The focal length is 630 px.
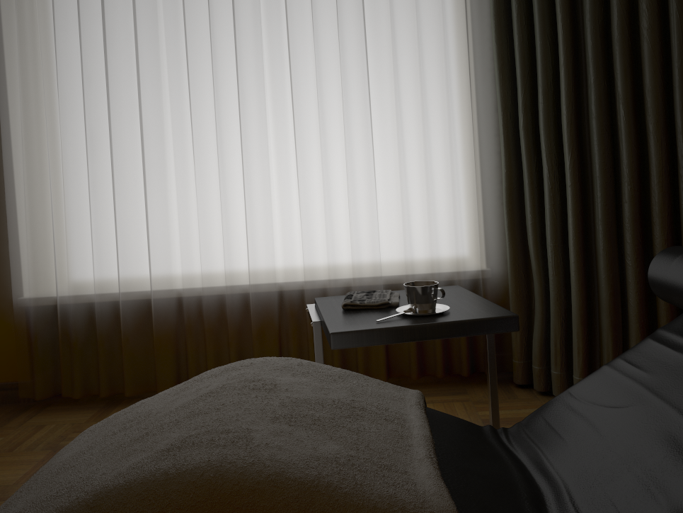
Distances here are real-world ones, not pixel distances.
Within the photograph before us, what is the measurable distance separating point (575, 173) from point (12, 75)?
2.37 m

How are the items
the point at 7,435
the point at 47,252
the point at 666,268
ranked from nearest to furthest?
the point at 666,268 < the point at 7,435 < the point at 47,252

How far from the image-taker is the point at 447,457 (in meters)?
1.18

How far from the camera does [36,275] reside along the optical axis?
8.95 ft

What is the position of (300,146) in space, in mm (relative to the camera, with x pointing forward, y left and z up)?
(2631, 175, 468)

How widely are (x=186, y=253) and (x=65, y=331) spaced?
64cm

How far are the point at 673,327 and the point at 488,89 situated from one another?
149 centimetres

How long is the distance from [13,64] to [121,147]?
0.60 meters

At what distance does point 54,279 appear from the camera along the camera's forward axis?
2788mm

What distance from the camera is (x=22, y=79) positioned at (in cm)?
263

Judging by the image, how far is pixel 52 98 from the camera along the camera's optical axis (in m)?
2.66

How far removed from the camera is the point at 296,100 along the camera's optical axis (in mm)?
2610

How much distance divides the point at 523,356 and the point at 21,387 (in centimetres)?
217

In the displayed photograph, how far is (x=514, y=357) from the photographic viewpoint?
2627mm

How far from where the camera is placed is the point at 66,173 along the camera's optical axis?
2.67m

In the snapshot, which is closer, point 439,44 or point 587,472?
point 587,472

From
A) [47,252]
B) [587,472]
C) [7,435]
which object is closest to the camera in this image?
[587,472]

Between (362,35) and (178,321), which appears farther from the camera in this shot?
(178,321)

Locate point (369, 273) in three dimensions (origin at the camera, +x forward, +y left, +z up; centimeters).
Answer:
(270, -12, -7)

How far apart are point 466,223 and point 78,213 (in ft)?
5.52

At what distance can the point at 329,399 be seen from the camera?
1223 mm

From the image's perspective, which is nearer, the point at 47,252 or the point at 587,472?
the point at 587,472

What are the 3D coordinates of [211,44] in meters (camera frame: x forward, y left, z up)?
(2.58, 0.55, 0.90)
